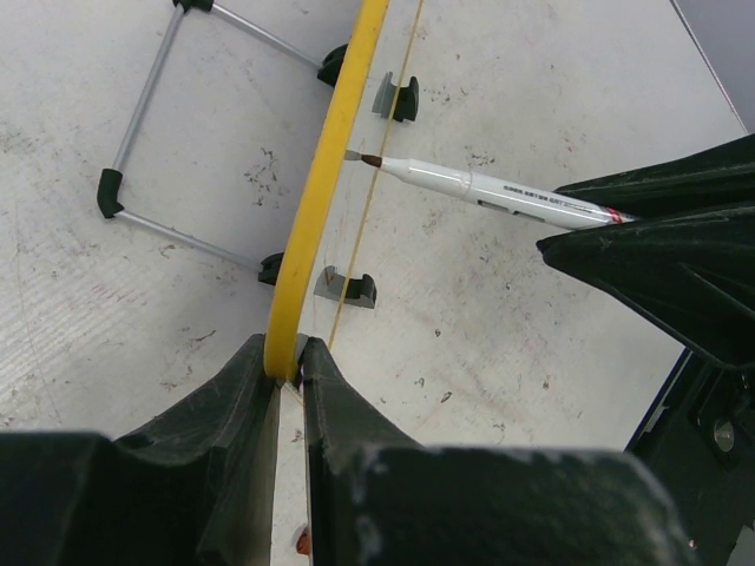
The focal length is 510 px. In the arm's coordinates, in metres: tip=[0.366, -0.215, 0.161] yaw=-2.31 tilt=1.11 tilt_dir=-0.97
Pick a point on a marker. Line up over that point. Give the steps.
Marker: at (529, 203)
Spot straight below the gripper: (186, 362)
Offset right in the picture ≈ 0.072 m
Offset up in the picture ≈ 0.047 m
Picture right, in the arm's axes = (cos(yaw), sin(yaw)) = (cos(-2.31), sin(-2.31)) = (-0.674, -0.739)
Picture up, in the arm's axes = (-sin(yaw), cos(yaw)) = (0.739, -0.674)
Move = offset right × picture right + offset up × picture up = 0.072 × (-0.674, -0.739) + 0.047 × (0.739, -0.674) = (-0.014, -0.085) m
Goal = tip + move = (0.366, -0.215) + (-0.014, -0.085) = (0.352, -0.300) m
Length of the move = √((-0.014)² + (-0.085)²) = 0.086 m
Lined up already (within 0.02 m)? 0.086 ≥ 0.02, so no
